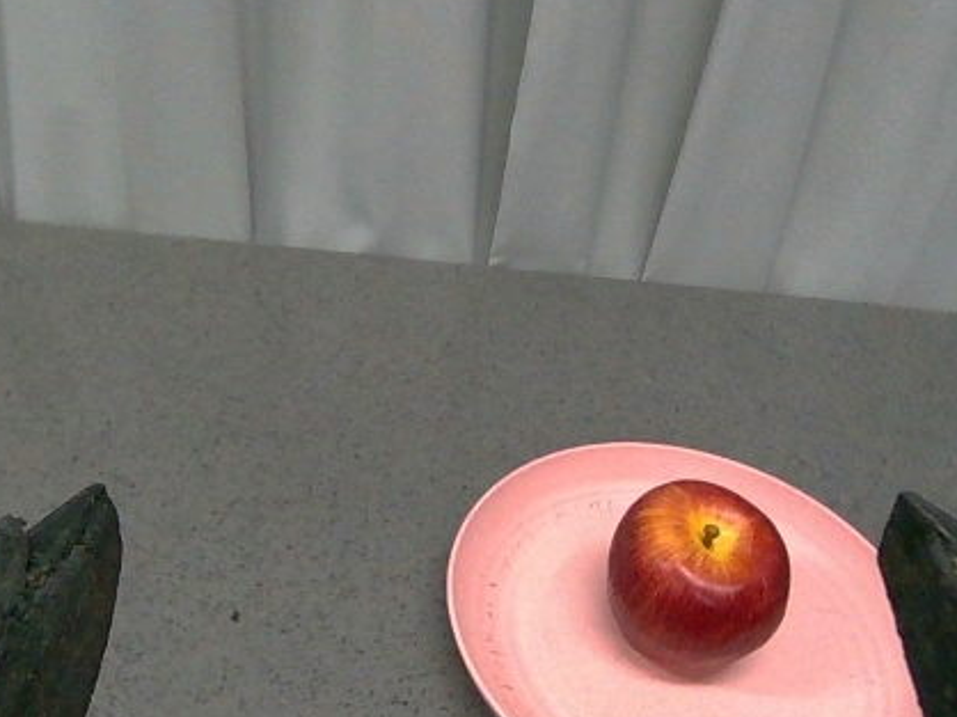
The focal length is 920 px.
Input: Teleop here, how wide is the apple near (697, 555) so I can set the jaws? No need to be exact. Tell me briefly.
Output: The physical width of the apple near (697, 555) comes out to 8 cm.
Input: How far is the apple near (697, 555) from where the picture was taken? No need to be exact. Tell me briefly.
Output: From the viewpoint of this photo, the apple near (697, 555) is 39 cm away.
